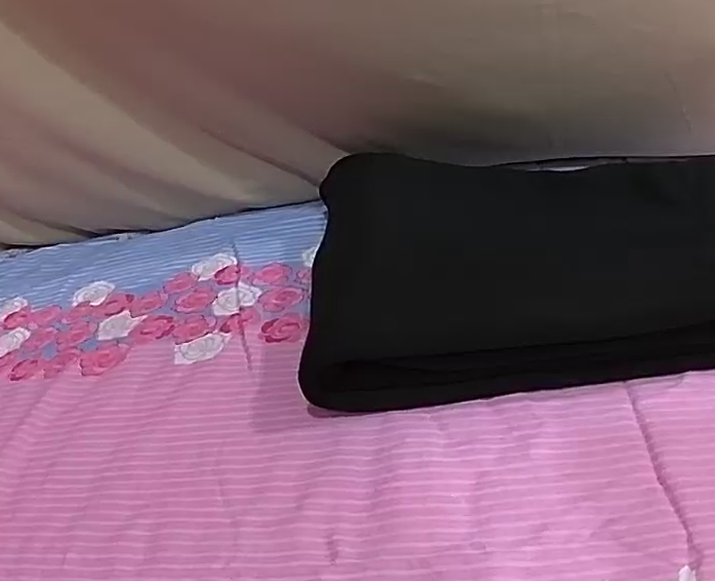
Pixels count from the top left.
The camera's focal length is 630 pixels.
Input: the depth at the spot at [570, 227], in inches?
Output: 13.5 in
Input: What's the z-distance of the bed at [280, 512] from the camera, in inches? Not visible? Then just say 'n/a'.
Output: 10.0 in
